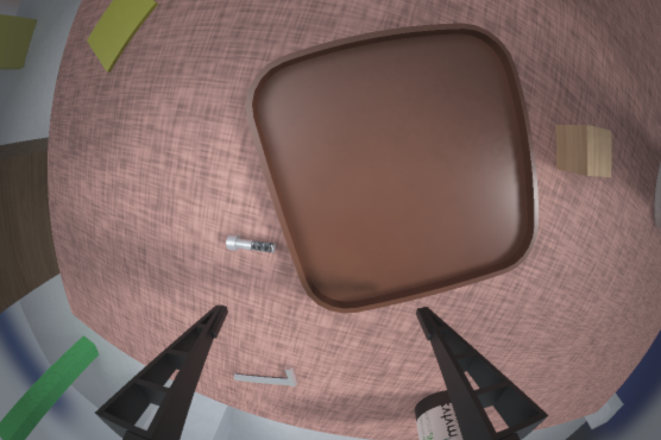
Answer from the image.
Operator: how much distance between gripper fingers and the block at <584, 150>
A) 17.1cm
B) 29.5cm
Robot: A
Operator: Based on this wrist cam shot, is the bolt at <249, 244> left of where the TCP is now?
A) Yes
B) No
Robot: A
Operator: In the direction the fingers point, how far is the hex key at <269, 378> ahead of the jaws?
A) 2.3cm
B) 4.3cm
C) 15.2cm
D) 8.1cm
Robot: A
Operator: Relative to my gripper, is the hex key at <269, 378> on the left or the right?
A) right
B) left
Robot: B
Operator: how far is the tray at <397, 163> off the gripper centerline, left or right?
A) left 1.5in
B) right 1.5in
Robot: B
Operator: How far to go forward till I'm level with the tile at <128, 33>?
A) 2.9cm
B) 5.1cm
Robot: B
